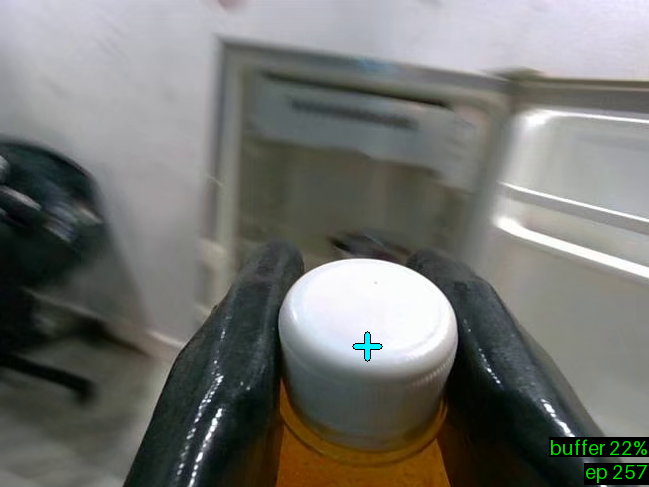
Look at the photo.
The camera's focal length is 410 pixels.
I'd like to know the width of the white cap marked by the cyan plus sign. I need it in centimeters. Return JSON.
{"estimate_cm": 2.5}

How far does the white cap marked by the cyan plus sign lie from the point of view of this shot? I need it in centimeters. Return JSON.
{"estimate_cm": 5.8}

